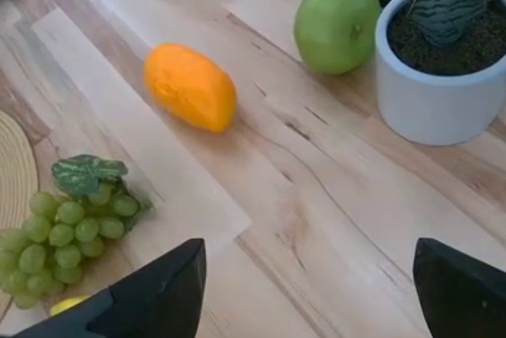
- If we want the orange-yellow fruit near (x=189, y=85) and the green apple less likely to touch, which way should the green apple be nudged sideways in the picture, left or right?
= right
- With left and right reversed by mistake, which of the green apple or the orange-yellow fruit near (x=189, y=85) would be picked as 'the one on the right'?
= the orange-yellow fruit
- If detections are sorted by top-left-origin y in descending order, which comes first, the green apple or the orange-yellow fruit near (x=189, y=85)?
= the orange-yellow fruit
